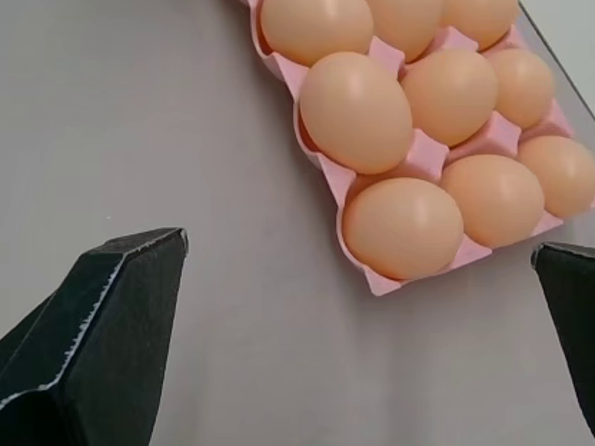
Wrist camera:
How much distance separates the camera from the surface at 125,10 (cm)?
Somewhere near 25.2 cm.
Depth reading at the surface at 391,363 (cm)?
22.0 cm.
How far from the camera would you say the surface at 159,365 is (cm)?
That's 9.0 cm.
What distance is there between the surface at 426,396 and the surface at 335,316 (cm)?
About 4.7 cm apart.
Looking at this photo, is the surface at 335,316 or the surface at 150,299 farther from where the picture was taken?
The farther one is the surface at 335,316.
Give the 3D distance separating the surface at 150,299 and the surface at 303,217. I need it in cm.
Roughly 15.5 cm.
